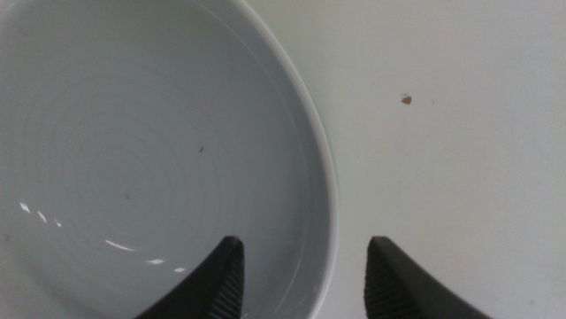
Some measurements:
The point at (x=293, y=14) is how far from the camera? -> Looks like 153 millimeters.
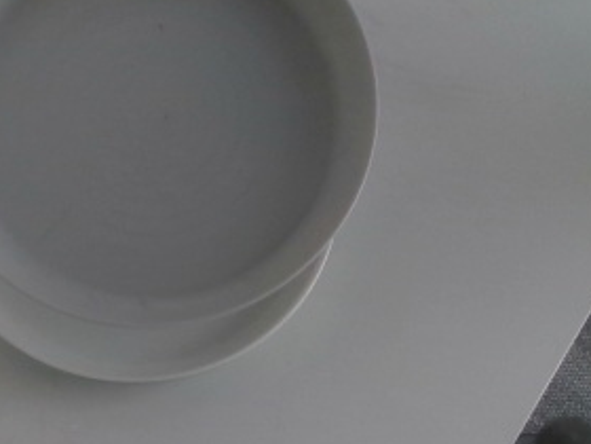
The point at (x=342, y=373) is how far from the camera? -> Looks like 407 millimeters.
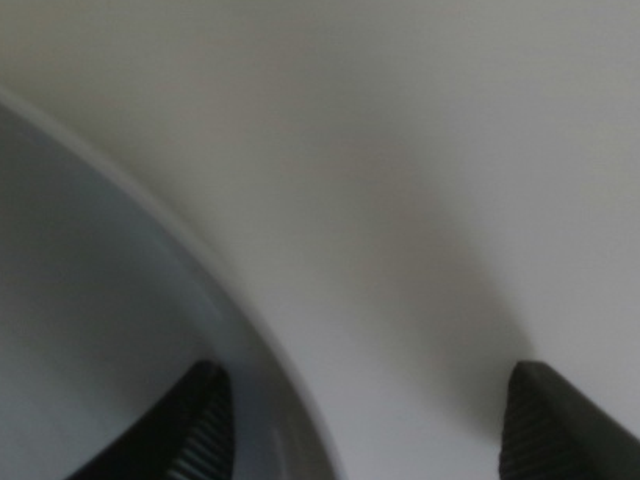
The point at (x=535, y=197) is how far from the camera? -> Looks like 111 millimeters.
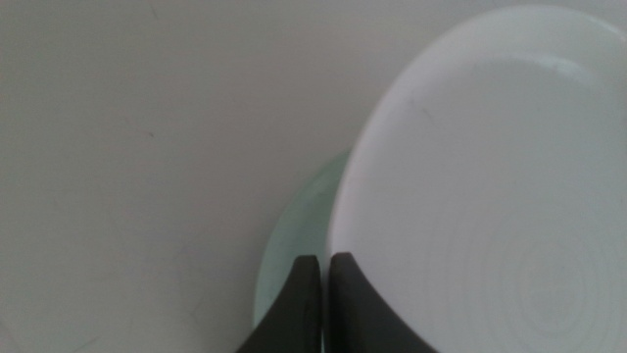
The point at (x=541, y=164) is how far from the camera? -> Looks like 150 millimeters.
